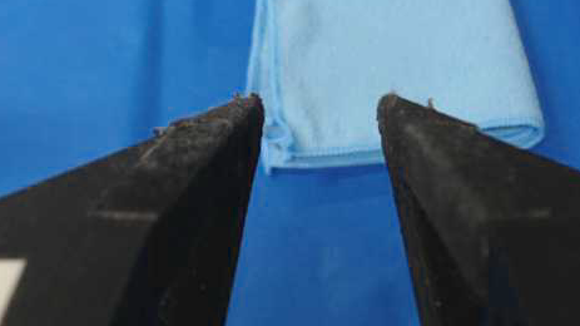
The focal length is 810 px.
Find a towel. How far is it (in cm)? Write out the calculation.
Position in the image: (395, 49)
Edge pixels: (249, 63), (522, 44)
Apparent size = √((522 − 249)² + (63 − 44)²) = 274 px
Physical size ≈ 15.1 cm
Depth = focal length × physical size ÷ apparent size = 810 × 15.1 ÷ 274 = 44.6 cm
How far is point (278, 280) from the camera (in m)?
0.376
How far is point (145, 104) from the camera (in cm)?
45.0
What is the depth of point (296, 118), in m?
0.419
